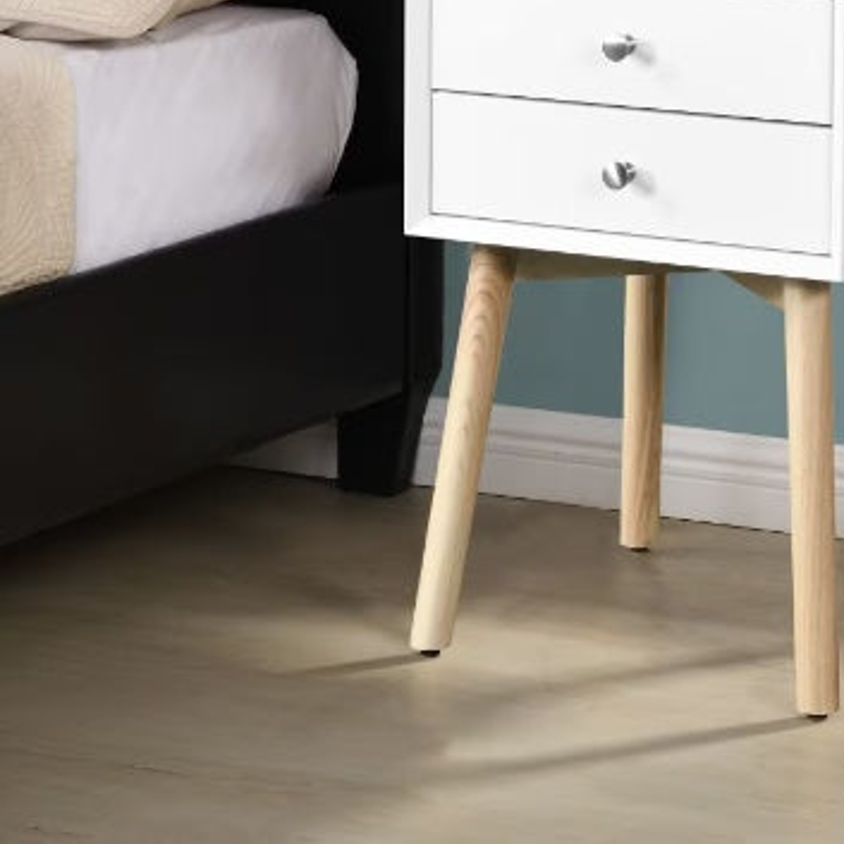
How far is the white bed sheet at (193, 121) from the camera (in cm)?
398.0
